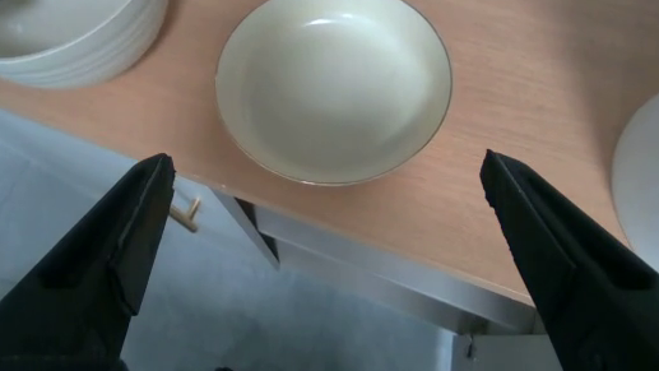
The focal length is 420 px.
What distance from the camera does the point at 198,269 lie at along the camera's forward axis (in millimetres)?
1016

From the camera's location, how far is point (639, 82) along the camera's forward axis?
0.287m

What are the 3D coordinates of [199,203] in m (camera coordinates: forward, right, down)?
(0.484, -0.154, 0.021)

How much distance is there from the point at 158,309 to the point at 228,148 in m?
0.875

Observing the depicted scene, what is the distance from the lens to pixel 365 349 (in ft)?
3.140

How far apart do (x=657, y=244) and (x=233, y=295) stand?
2.955 ft

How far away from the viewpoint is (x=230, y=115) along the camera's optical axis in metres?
0.262

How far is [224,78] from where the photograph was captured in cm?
26.9

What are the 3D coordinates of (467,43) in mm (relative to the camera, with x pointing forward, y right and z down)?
(300, 97, -101)

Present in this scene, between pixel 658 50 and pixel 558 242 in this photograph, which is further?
pixel 658 50

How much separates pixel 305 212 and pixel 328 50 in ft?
0.395

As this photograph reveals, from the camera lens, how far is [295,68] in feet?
0.965

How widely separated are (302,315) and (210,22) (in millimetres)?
794

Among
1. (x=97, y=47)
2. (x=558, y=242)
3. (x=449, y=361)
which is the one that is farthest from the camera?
(x=449, y=361)

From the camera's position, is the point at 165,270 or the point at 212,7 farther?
the point at 165,270

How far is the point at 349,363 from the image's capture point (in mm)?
955

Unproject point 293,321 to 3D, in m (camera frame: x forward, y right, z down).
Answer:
(0.979, -0.085, 0.319)

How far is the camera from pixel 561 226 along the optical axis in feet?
0.305

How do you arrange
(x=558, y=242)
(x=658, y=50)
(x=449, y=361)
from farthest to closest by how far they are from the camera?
(x=449, y=361)
(x=658, y=50)
(x=558, y=242)

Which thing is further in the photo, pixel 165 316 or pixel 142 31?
pixel 165 316

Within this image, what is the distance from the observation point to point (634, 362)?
0.071 m

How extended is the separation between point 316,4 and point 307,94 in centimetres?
6.7

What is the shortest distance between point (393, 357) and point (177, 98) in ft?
2.730
